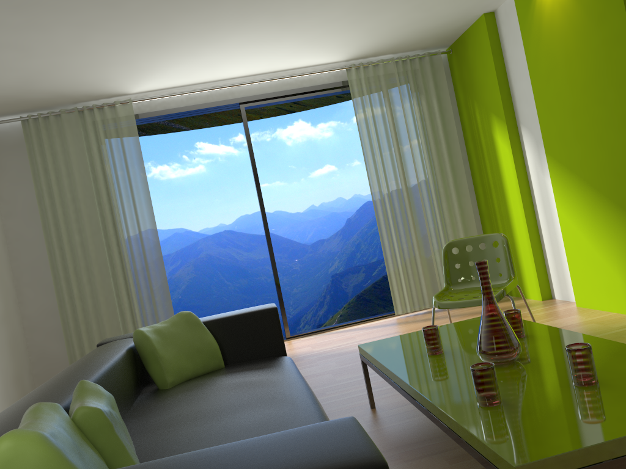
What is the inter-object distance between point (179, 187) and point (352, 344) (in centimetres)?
760

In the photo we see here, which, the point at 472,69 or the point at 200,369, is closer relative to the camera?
the point at 200,369

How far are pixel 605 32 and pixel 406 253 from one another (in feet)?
8.76

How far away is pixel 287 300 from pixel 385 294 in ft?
6.88

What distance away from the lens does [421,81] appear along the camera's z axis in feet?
18.2

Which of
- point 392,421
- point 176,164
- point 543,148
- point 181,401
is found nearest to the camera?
point 181,401

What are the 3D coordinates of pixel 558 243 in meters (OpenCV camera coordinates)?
(2.09, 0.08, 4.61)

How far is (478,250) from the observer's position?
12.1 ft

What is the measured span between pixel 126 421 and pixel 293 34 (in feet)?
11.0

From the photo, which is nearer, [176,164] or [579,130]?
[579,130]

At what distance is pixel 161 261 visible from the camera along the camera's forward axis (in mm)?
5134

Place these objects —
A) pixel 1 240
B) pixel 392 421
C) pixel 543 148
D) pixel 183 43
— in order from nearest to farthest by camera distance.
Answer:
pixel 392 421
pixel 183 43
pixel 543 148
pixel 1 240

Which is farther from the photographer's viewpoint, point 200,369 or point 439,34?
point 439,34

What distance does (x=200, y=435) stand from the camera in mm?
1863

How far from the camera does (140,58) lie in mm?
4332

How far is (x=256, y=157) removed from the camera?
1164 cm

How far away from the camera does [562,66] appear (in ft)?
13.0

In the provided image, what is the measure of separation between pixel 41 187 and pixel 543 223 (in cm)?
458

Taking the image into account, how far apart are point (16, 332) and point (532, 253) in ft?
15.5

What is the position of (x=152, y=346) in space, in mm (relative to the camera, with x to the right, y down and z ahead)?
(-792, 553, 2675)

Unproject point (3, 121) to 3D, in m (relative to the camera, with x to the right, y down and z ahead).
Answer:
(-2.84, -1.04, 4.99)

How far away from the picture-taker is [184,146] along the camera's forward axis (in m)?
11.4

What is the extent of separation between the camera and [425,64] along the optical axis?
5.59 metres
